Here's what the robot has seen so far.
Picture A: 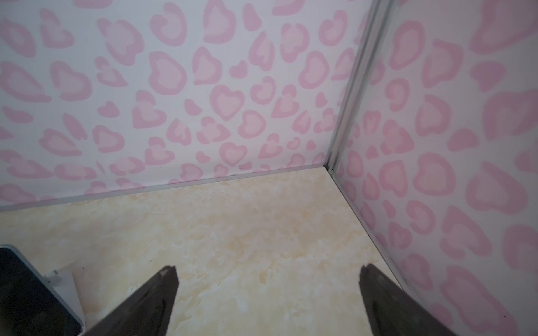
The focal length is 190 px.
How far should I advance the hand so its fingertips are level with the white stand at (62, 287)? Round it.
13 centimeters

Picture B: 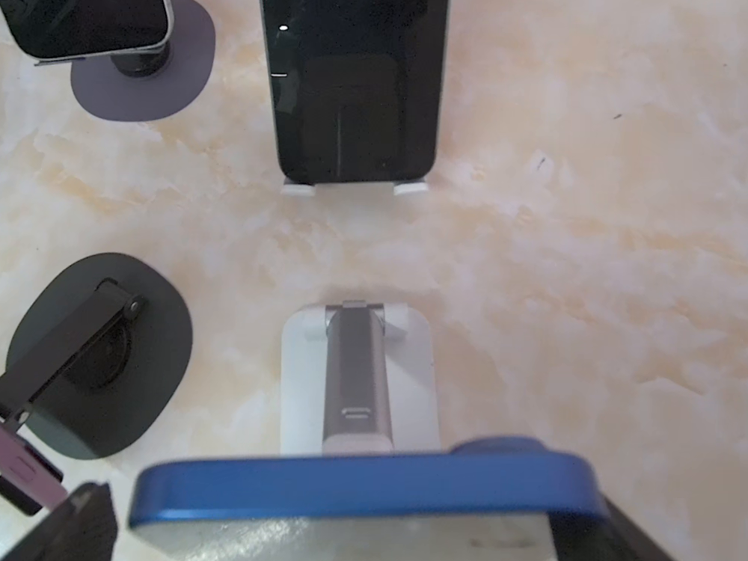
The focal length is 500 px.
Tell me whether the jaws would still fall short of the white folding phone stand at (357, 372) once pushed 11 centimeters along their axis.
nope

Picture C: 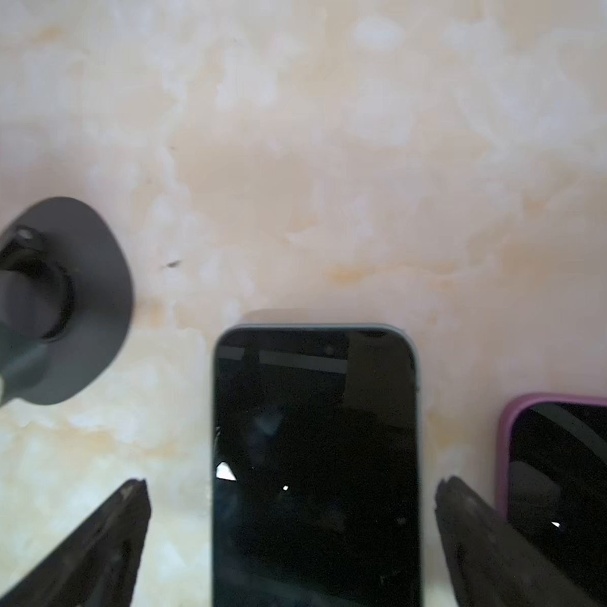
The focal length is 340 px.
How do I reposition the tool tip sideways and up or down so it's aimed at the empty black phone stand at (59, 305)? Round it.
10 centimeters left, 2 centimeters up

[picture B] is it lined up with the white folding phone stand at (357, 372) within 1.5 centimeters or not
nope

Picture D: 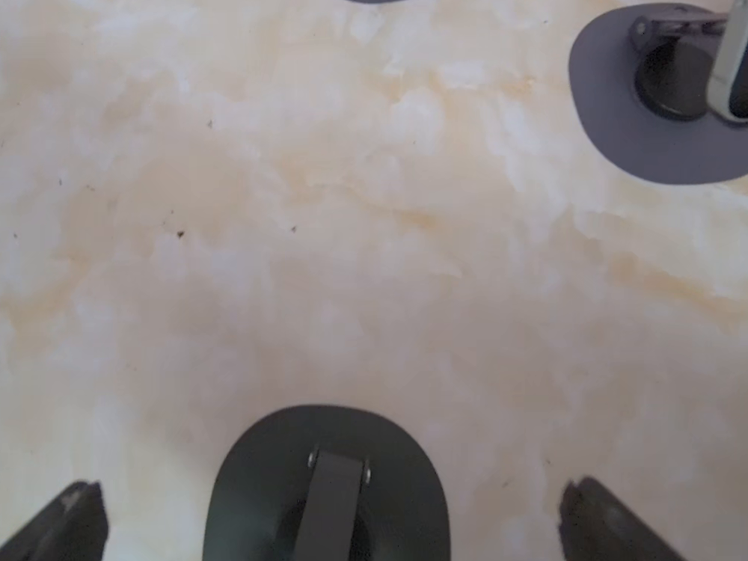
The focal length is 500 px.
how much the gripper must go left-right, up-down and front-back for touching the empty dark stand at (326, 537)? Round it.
0 centimeters left, 6 centimeters down, 3 centimeters forward

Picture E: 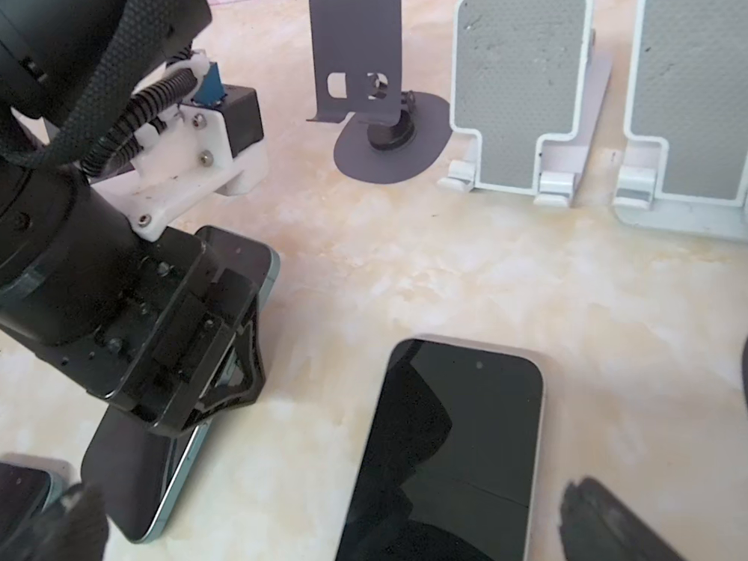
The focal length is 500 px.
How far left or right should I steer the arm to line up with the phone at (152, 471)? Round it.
9 centimeters left

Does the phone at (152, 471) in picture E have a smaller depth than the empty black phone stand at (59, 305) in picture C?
nope

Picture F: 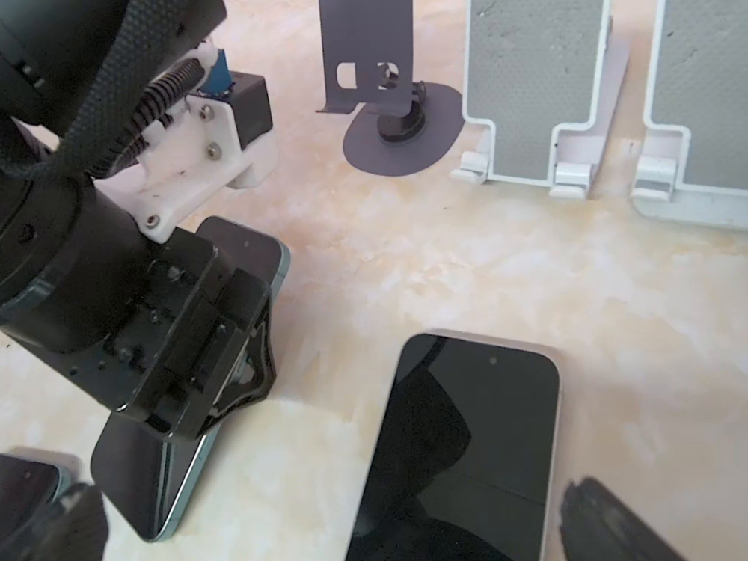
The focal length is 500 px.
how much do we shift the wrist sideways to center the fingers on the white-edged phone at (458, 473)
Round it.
5 centimeters right

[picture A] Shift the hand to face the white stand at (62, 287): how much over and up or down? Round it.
33 centimeters left, 21 centimeters down

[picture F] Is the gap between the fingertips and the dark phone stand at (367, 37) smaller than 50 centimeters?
yep

